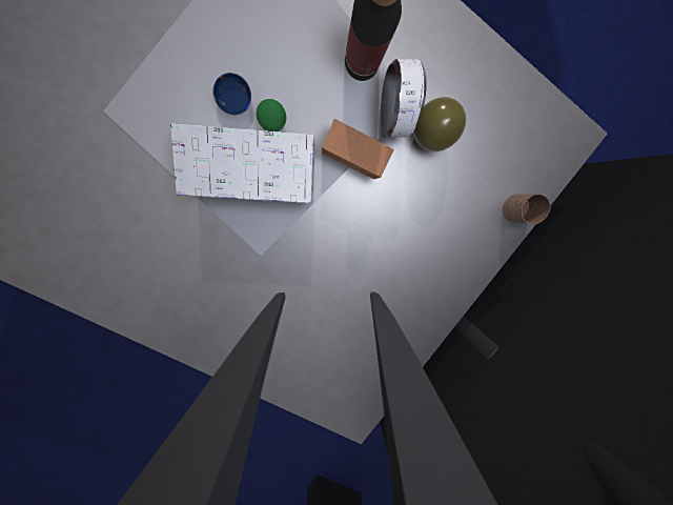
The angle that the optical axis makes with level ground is 76°.
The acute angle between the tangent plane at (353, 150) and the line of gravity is 90°.
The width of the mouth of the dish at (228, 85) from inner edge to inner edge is 5 centimetres.
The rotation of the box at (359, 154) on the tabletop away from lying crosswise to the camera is 25°.
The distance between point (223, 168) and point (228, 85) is 13 centimetres.
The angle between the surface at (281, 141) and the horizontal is 0°.
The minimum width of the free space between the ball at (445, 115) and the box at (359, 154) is 4 centimetres.
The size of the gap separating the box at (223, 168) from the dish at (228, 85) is 3 centimetres.
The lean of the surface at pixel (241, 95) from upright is 89°.
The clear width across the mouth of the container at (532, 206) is 4 centimetres.
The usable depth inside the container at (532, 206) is 4 centimetres.
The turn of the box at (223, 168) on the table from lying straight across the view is 4°.
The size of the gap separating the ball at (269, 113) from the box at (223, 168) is 1 centimetre.
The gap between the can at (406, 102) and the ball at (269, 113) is 13 centimetres.
